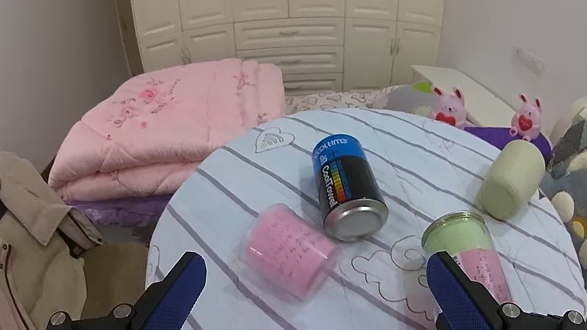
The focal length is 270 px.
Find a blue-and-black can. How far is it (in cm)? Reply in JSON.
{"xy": [353, 205], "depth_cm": 23.7}
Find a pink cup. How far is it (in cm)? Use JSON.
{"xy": [282, 247], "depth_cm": 20.3}
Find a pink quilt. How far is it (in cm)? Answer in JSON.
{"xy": [138, 145], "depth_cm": 69.5}
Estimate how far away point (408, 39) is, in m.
1.76
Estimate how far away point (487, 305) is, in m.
0.07
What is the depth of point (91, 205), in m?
0.77
